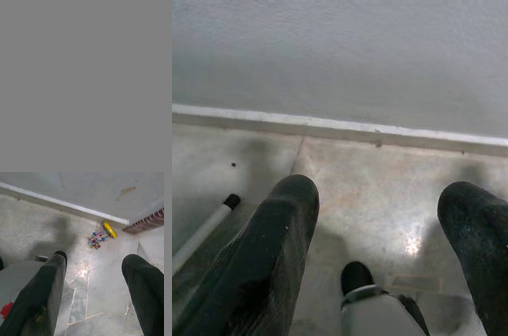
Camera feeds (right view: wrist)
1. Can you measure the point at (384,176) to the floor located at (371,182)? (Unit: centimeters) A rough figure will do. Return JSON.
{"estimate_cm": 3}
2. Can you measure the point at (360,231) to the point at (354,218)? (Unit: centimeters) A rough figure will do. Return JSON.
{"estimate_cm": 3}
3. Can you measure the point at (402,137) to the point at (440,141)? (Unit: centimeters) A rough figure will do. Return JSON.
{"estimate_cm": 8}
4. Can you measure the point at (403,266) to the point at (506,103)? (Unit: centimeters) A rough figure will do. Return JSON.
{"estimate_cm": 41}
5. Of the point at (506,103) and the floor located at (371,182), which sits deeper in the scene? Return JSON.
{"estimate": "floor located at (371,182)"}
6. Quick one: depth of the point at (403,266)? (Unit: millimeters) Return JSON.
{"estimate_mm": 638}
